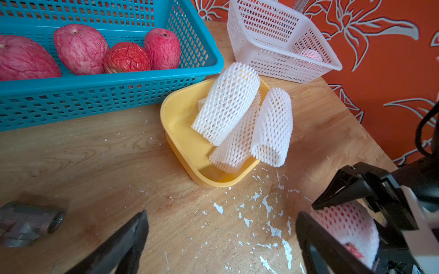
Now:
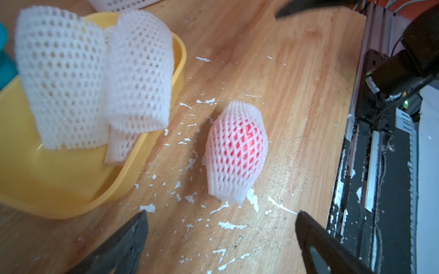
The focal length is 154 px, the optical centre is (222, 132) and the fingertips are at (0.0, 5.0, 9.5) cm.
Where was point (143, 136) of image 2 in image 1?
[257, 162]
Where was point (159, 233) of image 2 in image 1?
[219, 233]
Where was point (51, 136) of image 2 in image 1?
[203, 124]
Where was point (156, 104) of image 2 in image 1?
[281, 147]
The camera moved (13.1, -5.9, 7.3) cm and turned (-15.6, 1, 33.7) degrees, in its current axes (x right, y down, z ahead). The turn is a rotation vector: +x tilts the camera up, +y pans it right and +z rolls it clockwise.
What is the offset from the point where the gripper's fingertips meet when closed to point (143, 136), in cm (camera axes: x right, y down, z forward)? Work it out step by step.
In image 1: (257, 162)
Lens distortion: small
Corrected for the turn = (257, 162) rotated by (15.6, -1, -33.7) degrees = (253, 98)
Parallax in x = 253 - 143 = 110 px
Pixels from centre = 253 - 222 = 31 px
Depth = (focal length · move right - pixels from centre · move ahead) / parallax = (154 · 13.1 - 31 · 7.3) / 110 = (2017.4 - 226.3) / 110 = 1791.1 / 110 = 16.3 cm
Right of the camera = (x - centre x) · depth / focal length = (143 - 222) · 16.3 / 154 = -8.4 cm
Down from the camera = (y - centre y) · depth / focal length = (136 - 132) · 16.3 / 154 = 0.4 cm
Offset = (right, down, depth) - fingertips = (-8.4, 0.4, 16.3) - (0.0, 5.0, 9.5) = (-8.4, -4.6, 6.8) cm
Between the fingers? no
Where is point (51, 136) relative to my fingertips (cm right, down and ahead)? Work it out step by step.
In image 1: (203, 124)
Lens distortion: small
Corrected for the turn = (203, 124) rotated by (15.6, -1, -33.7) degrees = (186, 96)
Parallax in x = 186 - 51 = 135 px
Pixels from centre = 186 - 222 = -36 px
Depth = (focal length · move right - pixels from centre · move ahead) / parallax = (154 · 13.1 - (-36) · 7.3) / 135 = (2017.4 - (-262.8)) / 135 = 2280.2 / 135 = 16.9 cm
Right of the camera = (x - centre x) · depth / focal length = (51 - 222) · 16.9 / 154 = -18.8 cm
Down from the camera = (y - centre y) · depth / focal length = (136 - 132) · 16.9 / 154 = 0.4 cm
Offset = (right, down, depth) - fingertips = (-18.8, 0.4, 16.9) - (0.0, 5.0, 9.5) = (-18.8, -4.6, 7.4) cm
Between the fingers? no
